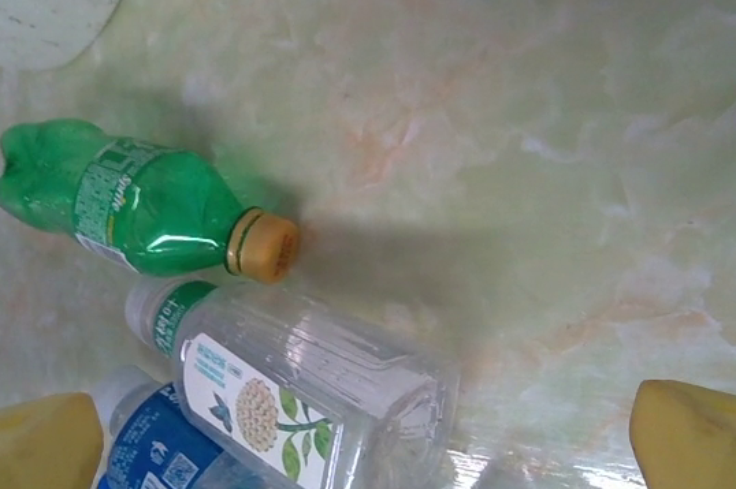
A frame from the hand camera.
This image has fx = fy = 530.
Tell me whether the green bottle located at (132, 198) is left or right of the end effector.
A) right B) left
B)
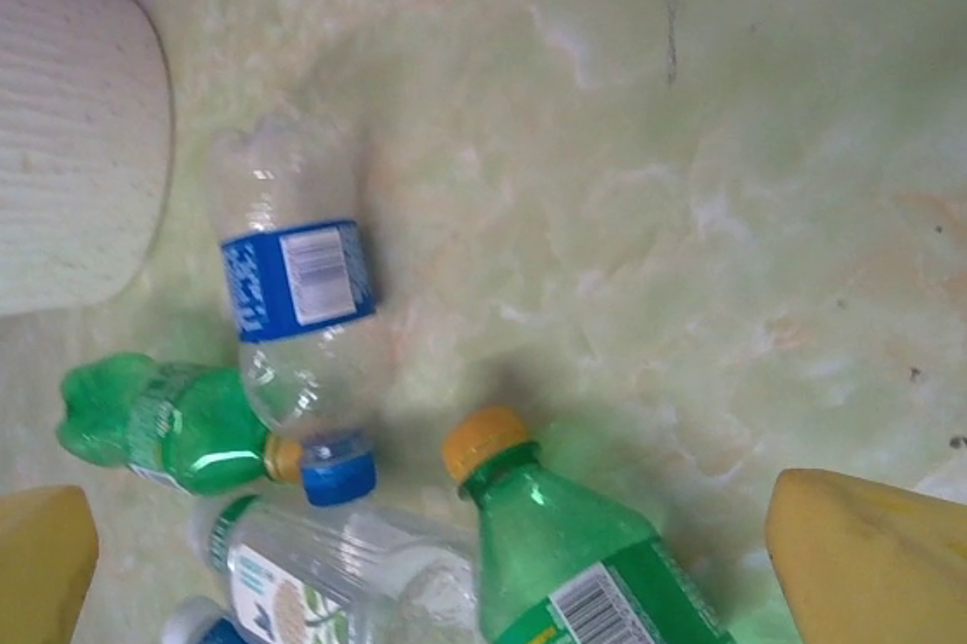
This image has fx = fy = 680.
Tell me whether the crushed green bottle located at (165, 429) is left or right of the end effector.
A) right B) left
B)
